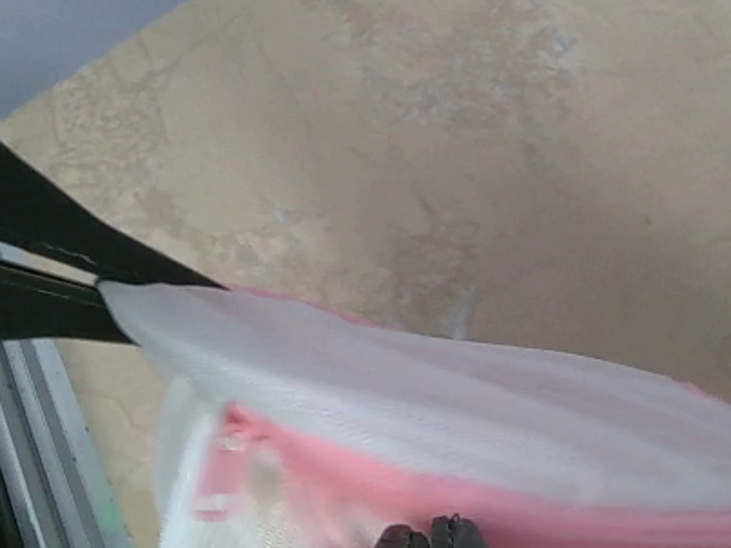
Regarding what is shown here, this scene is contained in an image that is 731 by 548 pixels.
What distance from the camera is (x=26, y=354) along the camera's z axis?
1.349 feet

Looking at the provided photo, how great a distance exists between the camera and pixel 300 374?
0.12 m

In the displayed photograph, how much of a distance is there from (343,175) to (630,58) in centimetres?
16.8

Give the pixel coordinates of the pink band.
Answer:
[570,518]

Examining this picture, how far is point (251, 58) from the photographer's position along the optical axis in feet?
1.53

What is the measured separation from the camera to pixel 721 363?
0.957 feet

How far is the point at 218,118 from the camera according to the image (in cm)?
45.0

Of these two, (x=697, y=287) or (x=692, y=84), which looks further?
(x=692, y=84)

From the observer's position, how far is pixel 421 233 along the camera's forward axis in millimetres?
368

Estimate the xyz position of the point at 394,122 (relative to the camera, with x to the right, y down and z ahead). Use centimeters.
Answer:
(1.7, -8.5, 40.8)

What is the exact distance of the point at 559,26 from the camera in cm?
40.6

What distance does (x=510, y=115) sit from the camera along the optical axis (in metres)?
0.39

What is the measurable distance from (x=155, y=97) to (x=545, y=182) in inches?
10.33

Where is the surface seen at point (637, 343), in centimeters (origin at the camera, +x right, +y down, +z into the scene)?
(12.1, 3.1, 30.7)

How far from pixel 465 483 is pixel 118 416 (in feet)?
1.00

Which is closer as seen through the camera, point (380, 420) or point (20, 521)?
point (380, 420)

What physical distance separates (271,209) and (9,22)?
25.5 centimetres

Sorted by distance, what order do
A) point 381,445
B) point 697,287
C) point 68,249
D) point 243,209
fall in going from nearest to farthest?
point 381,445 → point 68,249 → point 697,287 → point 243,209
